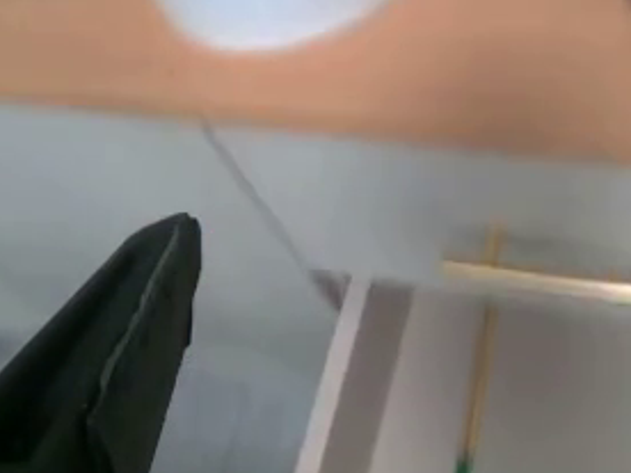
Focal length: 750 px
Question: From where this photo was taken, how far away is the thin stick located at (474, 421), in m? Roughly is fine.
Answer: 0.65 meters

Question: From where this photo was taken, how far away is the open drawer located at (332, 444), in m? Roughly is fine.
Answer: 0.57 meters

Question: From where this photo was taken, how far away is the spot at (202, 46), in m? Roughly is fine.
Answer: 0.39 meters

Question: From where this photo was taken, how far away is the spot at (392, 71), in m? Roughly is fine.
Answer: 0.35 meters

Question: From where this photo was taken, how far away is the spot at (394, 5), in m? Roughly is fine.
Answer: 0.37 meters

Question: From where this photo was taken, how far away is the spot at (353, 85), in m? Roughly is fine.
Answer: 0.35 meters

